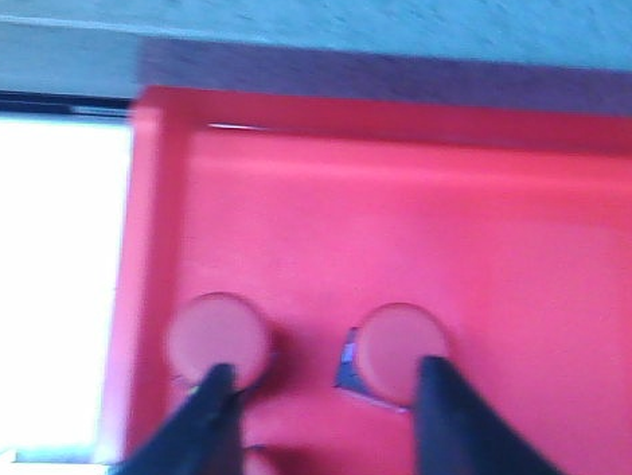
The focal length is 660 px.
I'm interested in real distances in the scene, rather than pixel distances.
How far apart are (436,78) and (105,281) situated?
7.24 inches

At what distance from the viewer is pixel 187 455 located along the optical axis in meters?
0.084

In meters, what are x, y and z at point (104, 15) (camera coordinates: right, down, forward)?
(-0.083, -0.087, 0.261)

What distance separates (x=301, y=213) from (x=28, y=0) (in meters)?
0.155

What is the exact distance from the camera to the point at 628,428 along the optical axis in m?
0.323

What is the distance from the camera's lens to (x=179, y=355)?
0.241 meters

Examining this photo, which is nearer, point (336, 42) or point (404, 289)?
point (336, 42)

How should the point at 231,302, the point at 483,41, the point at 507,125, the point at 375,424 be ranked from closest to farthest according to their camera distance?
the point at 231,302 → the point at 483,41 → the point at 375,424 → the point at 507,125

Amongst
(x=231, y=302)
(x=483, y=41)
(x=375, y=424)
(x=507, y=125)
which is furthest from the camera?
(x=507, y=125)

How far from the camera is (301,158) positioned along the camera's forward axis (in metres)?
0.353

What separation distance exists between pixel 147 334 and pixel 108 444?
4.8cm

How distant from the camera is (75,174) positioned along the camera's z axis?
1.123 feet

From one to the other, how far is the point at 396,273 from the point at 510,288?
0.196 ft

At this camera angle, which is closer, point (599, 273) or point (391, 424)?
point (391, 424)

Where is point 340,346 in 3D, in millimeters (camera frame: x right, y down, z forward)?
(12, 53, 324)

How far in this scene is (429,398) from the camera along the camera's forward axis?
0.101 metres

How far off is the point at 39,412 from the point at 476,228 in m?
0.231

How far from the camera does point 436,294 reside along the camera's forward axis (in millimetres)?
336

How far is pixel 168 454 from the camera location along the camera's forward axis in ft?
0.277

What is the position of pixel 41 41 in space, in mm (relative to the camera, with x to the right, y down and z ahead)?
(-110, -79, 268)

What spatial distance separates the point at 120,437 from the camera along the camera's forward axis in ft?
0.898

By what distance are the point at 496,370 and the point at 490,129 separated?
0.400ft

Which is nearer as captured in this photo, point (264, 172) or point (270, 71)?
point (270, 71)
